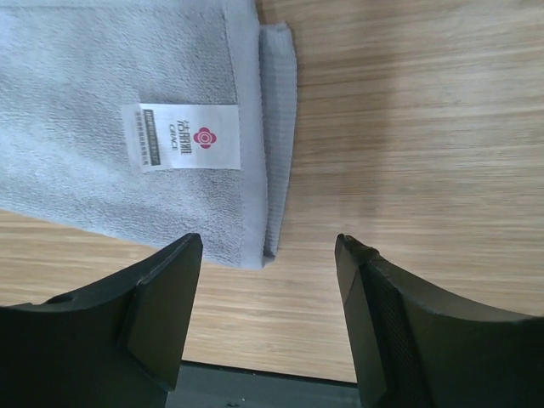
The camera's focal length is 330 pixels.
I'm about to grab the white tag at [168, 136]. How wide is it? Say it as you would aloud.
Three centimetres
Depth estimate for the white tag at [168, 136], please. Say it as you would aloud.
Sixteen centimetres
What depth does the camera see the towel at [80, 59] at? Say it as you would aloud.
Fifteen centimetres
